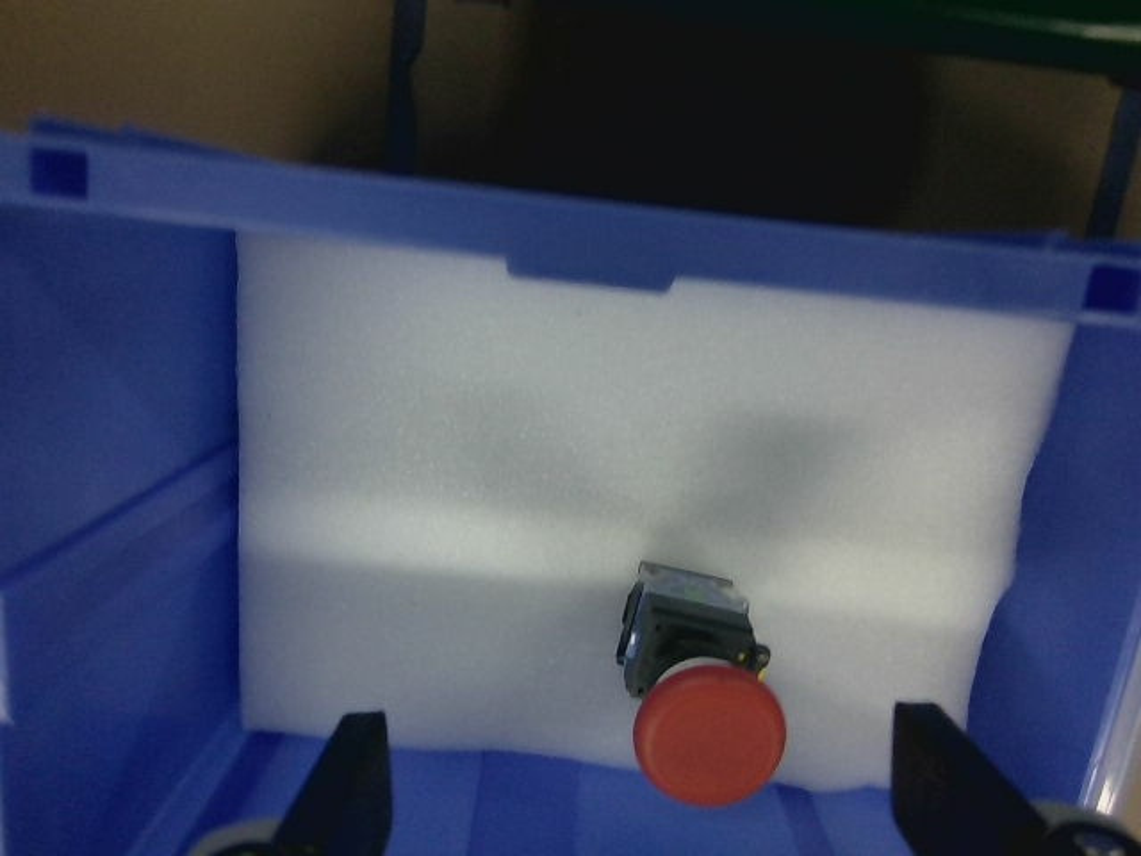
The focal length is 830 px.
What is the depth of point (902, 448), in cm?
26.9
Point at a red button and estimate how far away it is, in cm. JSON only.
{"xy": [710, 723], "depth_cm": 22.7}
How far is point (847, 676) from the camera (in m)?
0.289
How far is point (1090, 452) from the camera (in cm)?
24.5
